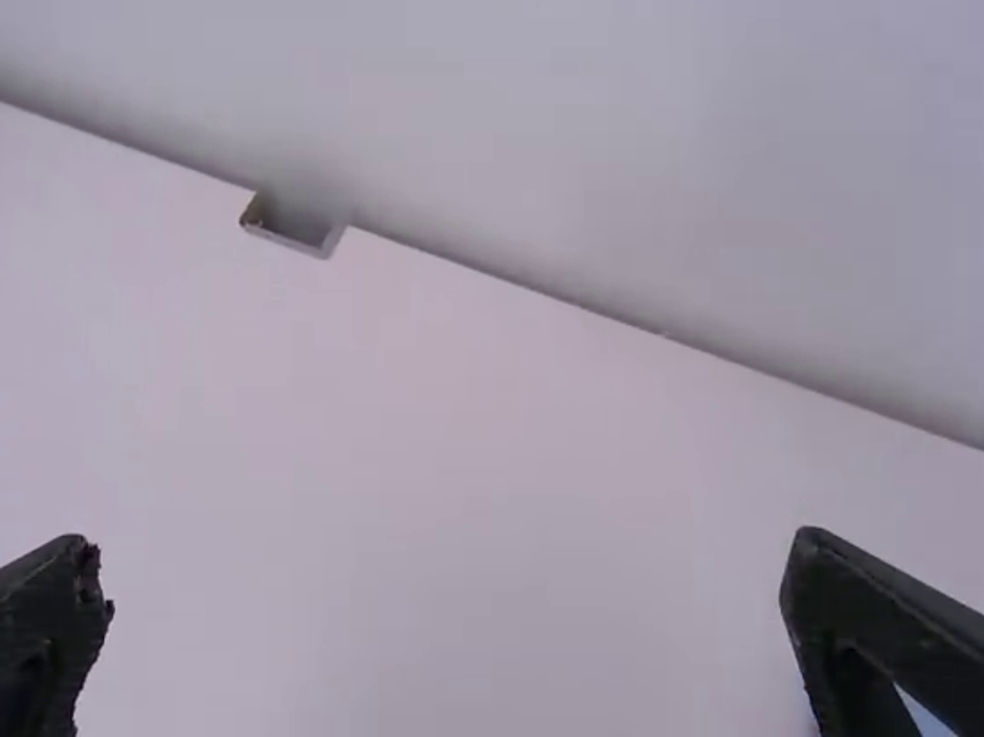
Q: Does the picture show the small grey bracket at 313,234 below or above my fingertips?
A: Above.
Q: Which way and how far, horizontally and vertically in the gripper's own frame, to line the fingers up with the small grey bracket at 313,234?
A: 8.7 centimetres to the left / 9.0 centimetres down.
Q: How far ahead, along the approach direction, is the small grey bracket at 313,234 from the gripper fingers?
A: ~39.0 centimetres.
